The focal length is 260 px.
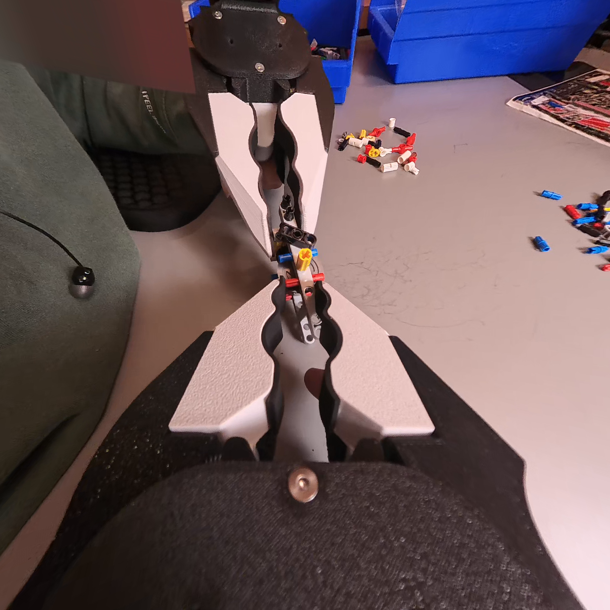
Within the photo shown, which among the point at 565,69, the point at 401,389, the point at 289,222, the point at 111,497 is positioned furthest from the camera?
the point at 565,69

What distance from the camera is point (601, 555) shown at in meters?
0.117

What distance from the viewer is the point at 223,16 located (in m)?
0.158

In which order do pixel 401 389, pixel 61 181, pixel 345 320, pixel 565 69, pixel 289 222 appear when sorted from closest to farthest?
pixel 401 389 < pixel 345 320 < pixel 289 222 < pixel 61 181 < pixel 565 69

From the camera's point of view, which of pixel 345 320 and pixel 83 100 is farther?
pixel 83 100

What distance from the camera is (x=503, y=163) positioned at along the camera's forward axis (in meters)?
0.280

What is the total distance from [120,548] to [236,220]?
250mm

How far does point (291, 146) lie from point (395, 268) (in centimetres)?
12.0

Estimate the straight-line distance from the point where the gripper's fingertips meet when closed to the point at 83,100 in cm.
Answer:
32.5

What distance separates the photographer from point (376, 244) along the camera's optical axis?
228mm

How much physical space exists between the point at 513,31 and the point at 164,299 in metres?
0.563

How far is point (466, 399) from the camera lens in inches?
6.14

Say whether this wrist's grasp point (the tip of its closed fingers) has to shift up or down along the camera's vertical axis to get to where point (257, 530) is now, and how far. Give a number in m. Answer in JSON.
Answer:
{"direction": "down", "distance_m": 0.053}

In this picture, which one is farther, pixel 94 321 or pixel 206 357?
pixel 94 321

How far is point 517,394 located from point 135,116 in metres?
0.408

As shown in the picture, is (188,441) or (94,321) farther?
(94,321)

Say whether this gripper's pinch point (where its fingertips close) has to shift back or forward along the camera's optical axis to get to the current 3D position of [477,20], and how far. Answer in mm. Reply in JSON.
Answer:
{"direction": "forward", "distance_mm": 187}

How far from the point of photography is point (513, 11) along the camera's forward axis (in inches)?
13.11

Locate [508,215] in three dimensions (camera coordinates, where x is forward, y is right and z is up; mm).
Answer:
(237, 189, 83)

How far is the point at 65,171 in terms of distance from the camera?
0.633ft

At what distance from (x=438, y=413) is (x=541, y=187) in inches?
12.25

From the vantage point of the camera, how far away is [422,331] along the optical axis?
181mm

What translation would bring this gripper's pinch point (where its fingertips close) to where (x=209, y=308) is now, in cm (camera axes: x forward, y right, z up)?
(4.9, -7.5, -1.8)

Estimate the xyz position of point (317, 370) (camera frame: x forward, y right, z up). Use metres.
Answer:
(0.170, 0.008, -0.043)

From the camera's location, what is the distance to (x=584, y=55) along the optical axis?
42.5 centimetres

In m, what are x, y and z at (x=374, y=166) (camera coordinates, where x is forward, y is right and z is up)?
(0.290, 0.079, 0.157)

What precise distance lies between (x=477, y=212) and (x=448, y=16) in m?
0.308
